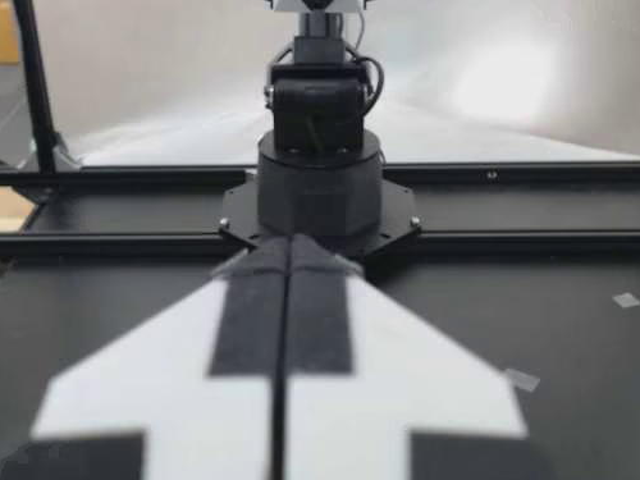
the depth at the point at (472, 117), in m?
1.083

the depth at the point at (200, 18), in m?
0.987

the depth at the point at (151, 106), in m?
1.027

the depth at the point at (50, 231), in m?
0.845

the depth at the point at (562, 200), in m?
0.931

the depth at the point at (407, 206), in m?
0.848

